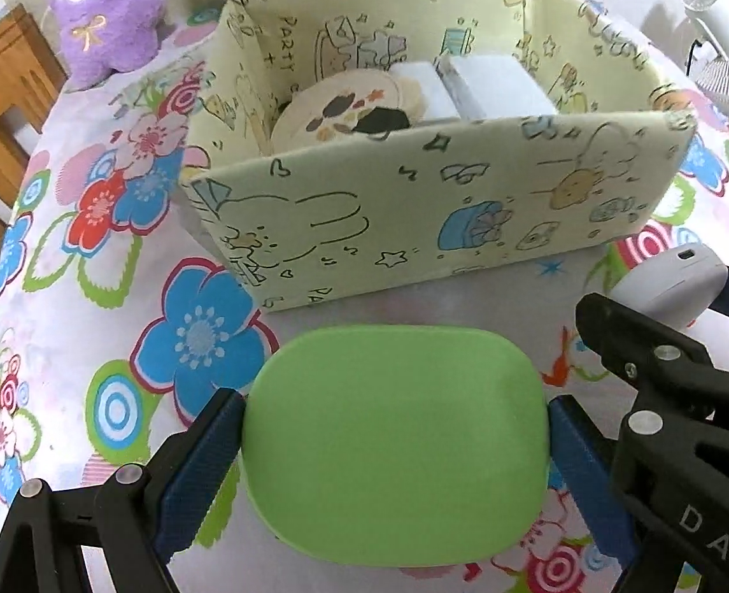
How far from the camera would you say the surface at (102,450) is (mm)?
165 mm
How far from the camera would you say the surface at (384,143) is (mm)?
100 mm
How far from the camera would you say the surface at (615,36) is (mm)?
129 mm
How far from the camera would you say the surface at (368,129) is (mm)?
164 mm
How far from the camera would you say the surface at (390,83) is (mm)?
172 mm
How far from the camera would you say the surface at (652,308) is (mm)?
92 mm
